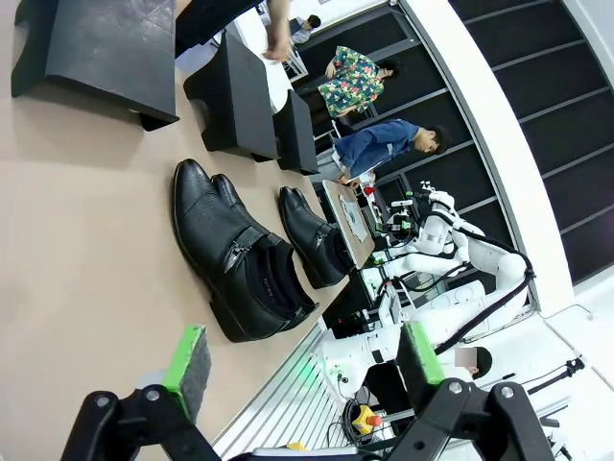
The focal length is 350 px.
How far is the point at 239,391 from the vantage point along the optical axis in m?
0.444

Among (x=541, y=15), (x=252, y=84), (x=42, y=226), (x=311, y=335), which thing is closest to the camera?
(x=42, y=226)

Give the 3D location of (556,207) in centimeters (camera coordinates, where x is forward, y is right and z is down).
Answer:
(373.7, 341.8, -40.0)

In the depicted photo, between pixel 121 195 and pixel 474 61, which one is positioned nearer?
pixel 121 195

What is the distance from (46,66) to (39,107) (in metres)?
0.081

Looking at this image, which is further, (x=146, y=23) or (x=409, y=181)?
(x=409, y=181)

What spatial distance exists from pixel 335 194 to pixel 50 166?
7.079 ft

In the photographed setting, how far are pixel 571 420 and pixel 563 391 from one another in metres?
0.493

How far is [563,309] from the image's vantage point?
3.782 meters

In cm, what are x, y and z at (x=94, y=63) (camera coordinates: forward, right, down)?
(28.1, -21.0, -17.8)

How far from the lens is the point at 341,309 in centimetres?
224.3

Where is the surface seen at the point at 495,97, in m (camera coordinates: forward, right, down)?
(3.768, 2.537, -1.820)

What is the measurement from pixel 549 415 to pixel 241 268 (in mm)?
1026

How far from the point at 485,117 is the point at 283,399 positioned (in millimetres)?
4344

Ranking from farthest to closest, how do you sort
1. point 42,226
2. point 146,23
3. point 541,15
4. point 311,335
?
1. point 541,15
2. point 311,335
3. point 146,23
4. point 42,226

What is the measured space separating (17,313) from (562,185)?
513.5 cm

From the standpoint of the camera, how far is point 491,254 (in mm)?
1046

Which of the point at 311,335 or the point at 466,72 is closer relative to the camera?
the point at 311,335

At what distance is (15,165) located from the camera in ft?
0.787

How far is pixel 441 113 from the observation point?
4206 mm

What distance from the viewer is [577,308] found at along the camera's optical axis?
140.61 inches

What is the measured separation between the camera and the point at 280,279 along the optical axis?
0.501 meters

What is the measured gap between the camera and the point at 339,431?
1001 millimetres
